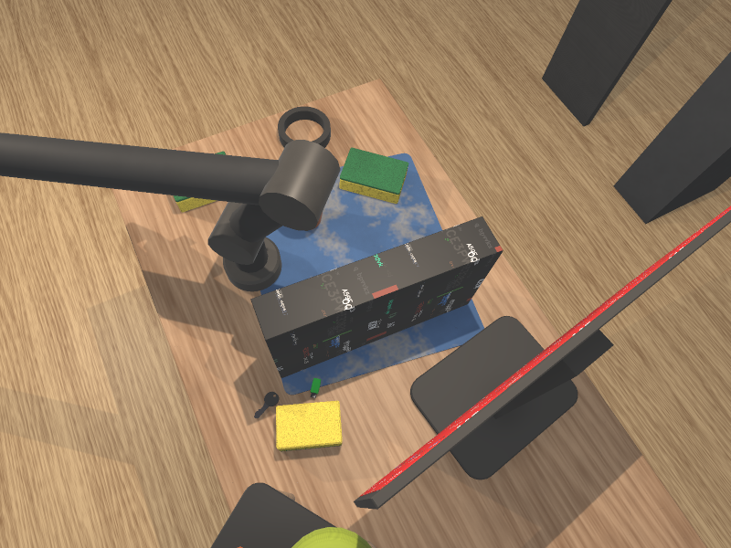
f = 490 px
### Depth of the monitor at <498, 363> from the viewer?
Maybe 0.76 m.

### how far away is the monitor at <498, 363> from the sponge at <308, 426>
It comes to 0.31 m.

### Estimate how far the point at <41, 95> lies from the key at <268, 403> in the physical scene.
The distance is about 1.88 m.

### how far is it the box at <375, 296> to the point at <153, 378>
It's about 1.15 m.

### At what distance from the camera does the sponge at <308, 426> appear?
Its depth is about 0.68 m.

### nearer the camera? the key at <268, 403> or the box at <375, 296>
Going with the box.

